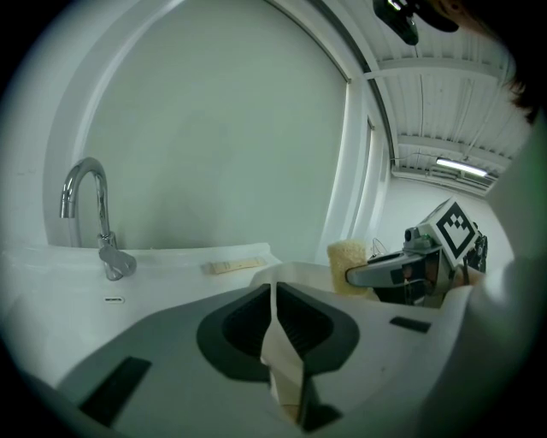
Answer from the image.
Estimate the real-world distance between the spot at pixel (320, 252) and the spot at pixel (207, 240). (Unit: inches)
40.9
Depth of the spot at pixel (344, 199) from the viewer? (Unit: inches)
41.3
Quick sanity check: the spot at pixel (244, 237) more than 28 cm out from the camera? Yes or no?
Yes
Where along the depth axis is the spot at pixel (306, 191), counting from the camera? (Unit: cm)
85.8
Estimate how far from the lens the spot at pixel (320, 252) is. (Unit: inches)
47.0
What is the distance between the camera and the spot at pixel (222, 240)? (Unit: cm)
55.6
